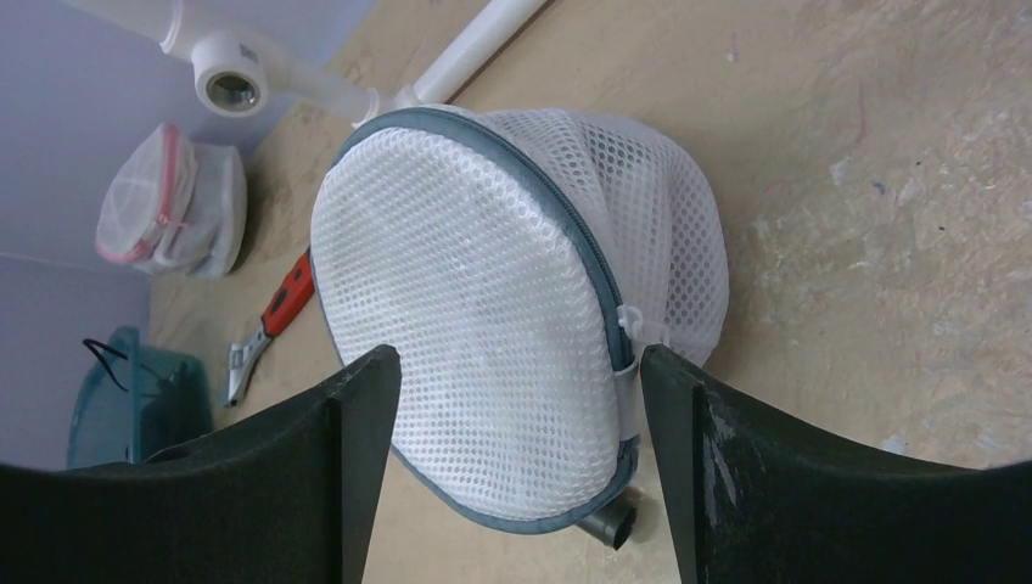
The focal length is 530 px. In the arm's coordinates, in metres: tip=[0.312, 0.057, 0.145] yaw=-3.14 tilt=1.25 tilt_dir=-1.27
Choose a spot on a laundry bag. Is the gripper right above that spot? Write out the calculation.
Laundry bag: at (517, 240)
Where the gripper would land: (555, 360)
Offset right in the picture ≈ 0.002 m
Offset up in the picture ≈ 0.033 m
Picture right, in the arm's axes = (cos(yaw), sin(yaw)) = (cos(-3.14), sin(-3.14)) = (-1.000, -0.002)
Picture up, in the arm's axes = (-sin(yaw), cos(yaw)) = (0.002, -1.000)
Move = offset right × picture right + offset up × picture up = 0.002 × (-1.000, -0.002) + 0.033 × (0.002, -1.000) = (-0.002, -0.033) m
New position = tip + move = (0.312, 0.057) + (-0.002, -0.033) = (0.310, 0.024) m
Distance to move = √((-0.002)² + (-0.033)²) = 0.033 m
Lined up (within 0.02 m)? 0.033 ≥ 0.02, so no
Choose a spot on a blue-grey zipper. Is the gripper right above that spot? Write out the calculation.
Blue-grey zipper: at (442, 122)
Where the gripper would land: (555, 360)
Offset right in the picture ≈ -0.013 m
Offset up in the picture ≈ 0.070 m
Picture right, in the arm's axes = (cos(yaw), sin(yaw)) = (cos(-3.14), sin(-3.14)) = (-1.000, -0.002)
Picture up, in the arm's axes = (-sin(yaw), cos(yaw)) = (0.002, -1.000)
Move = offset right × picture right + offset up × picture up = -0.013 × (-1.000, -0.002) + 0.070 × (0.002, -1.000) = (0.013, -0.070) m
New position = tip + move = (0.312, 0.057) + (0.013, -0.070) = (0.325, -0.013) m
Distance to move = √(0.013² + (-0.070)²) = 0.071 m
Lined up (within 0.02 m)? 0.071 ≥ 0.02, so no
